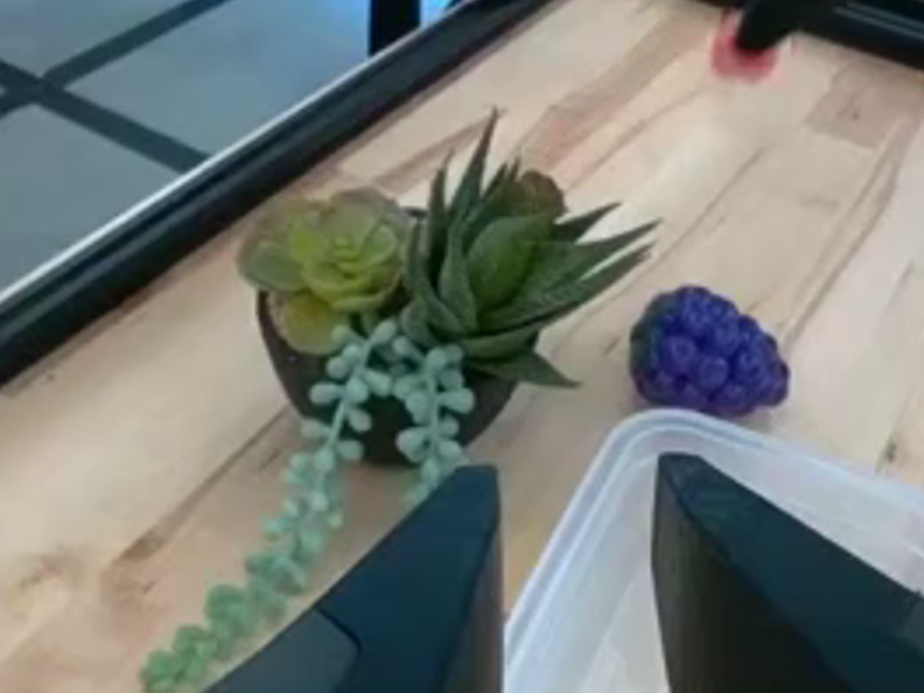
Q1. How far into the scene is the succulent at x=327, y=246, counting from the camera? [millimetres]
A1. Close to 390 mm.

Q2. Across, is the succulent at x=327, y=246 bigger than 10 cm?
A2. no

